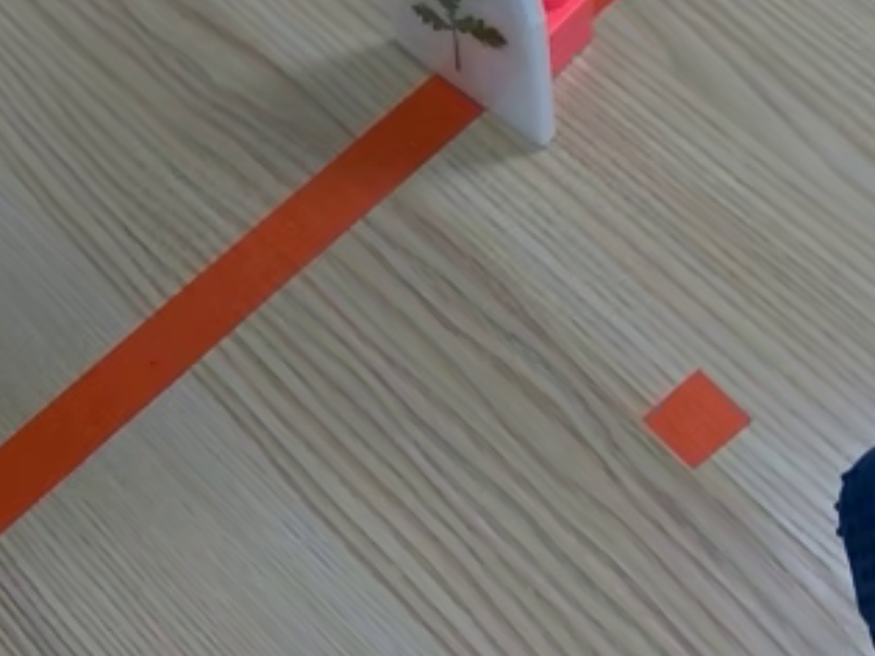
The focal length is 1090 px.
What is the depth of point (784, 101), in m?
0.300
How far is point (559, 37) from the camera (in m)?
0.297
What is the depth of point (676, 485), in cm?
27.1
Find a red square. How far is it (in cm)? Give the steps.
Position in the image: (695, 418)
Edges: (668, 444), (724, 395)
Size in pixels = sqrt((724 - 668)**2 + (444 - 395)**2) = 74 px
Actual size ~ 1.9 cm
Depth = focal length * actual size / size in pixels = 1090 * 1.9 / 74 = 28.0 cm
